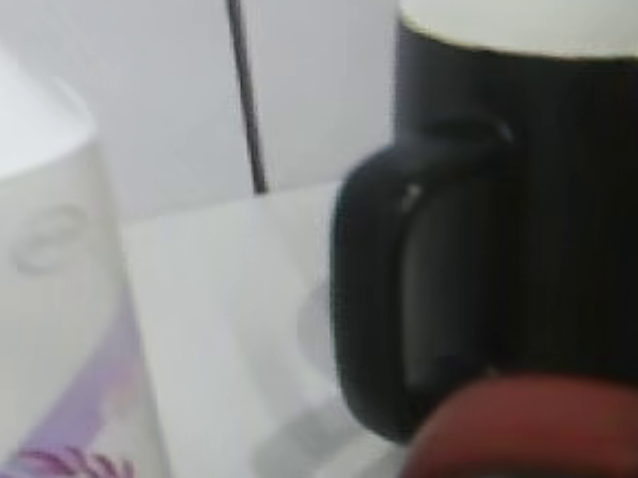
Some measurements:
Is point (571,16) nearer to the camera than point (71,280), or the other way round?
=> Point (71,280).
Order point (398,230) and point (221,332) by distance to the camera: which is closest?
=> Point (398,230).
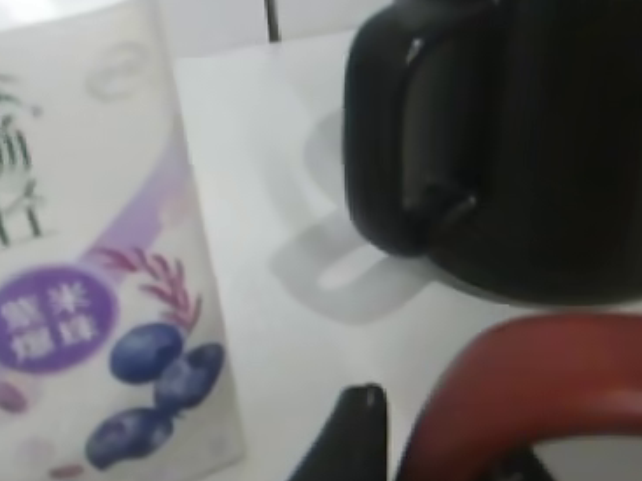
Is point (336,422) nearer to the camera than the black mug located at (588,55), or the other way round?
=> Point (336,422).
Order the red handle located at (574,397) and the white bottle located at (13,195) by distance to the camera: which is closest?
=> The red handle.
